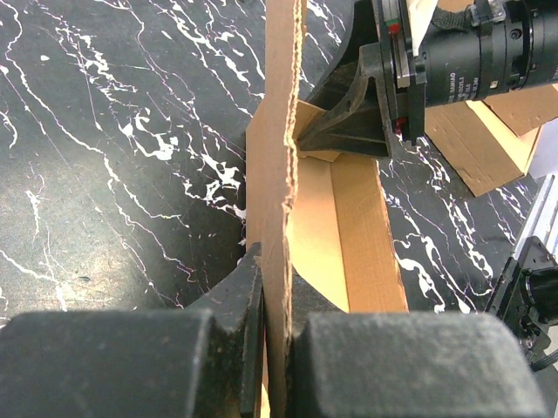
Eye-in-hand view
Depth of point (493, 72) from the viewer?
The depth is 0.203 m.
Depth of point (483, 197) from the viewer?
The depth is 0.467 m.
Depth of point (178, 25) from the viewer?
The depth is 0.309 m.
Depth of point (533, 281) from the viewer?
The depth is 0.415 m.
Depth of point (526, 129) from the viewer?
The depth is 0.430 m.
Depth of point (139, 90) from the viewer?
The depth is 0.266 m.
